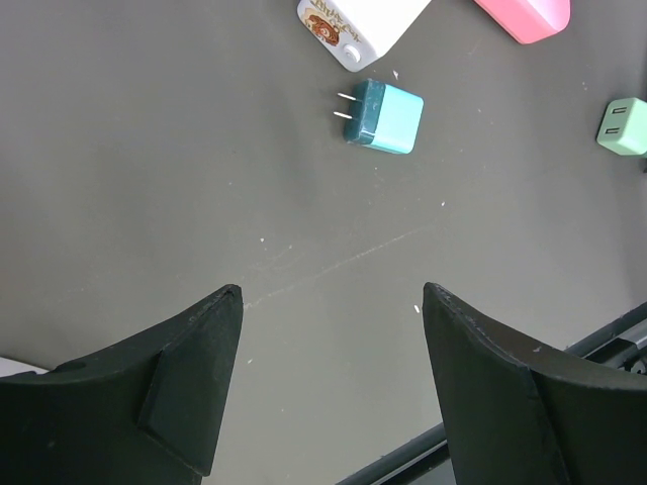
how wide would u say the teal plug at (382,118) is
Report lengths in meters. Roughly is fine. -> 0.05 meters.
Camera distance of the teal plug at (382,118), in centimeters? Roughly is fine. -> 26 centimeters.
